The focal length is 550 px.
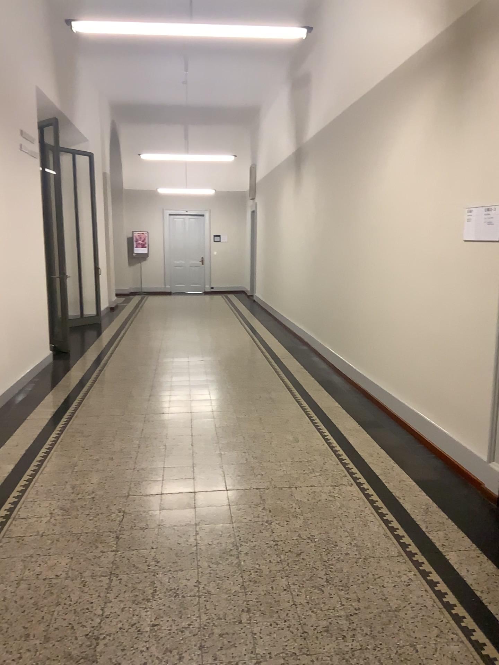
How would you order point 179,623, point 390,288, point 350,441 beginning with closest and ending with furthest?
point 179,623 → point 350,441 → point 390,288

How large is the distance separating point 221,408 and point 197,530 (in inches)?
82.1

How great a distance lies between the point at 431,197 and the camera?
4.09 m

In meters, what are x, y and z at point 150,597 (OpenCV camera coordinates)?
(-0.42, 1.17, 2.37)

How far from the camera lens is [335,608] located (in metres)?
2.31

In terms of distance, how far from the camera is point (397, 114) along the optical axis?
474cm

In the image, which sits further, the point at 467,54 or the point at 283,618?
the point at 467,54

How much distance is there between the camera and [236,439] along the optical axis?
13.9ft

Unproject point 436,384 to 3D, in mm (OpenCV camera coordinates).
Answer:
(1381, 435, 4059)

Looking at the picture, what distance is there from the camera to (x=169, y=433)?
171 inches

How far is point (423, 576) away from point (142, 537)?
138 cm

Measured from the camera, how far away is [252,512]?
10.3ft

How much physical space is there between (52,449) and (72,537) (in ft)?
4.24

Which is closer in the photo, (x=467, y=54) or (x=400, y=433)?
(x=467, y=54)

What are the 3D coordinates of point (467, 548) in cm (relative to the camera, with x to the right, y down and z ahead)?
(110, 112, 277)

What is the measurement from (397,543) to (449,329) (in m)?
1.62

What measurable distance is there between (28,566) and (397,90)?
4.43 meters

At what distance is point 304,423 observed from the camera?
15.1ft

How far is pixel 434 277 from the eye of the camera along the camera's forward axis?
406 cm

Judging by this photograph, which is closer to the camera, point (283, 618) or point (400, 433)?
point (283, 618)

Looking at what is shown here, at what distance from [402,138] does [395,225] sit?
2.40 ft

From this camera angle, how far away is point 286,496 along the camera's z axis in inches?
131

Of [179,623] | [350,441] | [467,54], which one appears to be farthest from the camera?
[350,441]
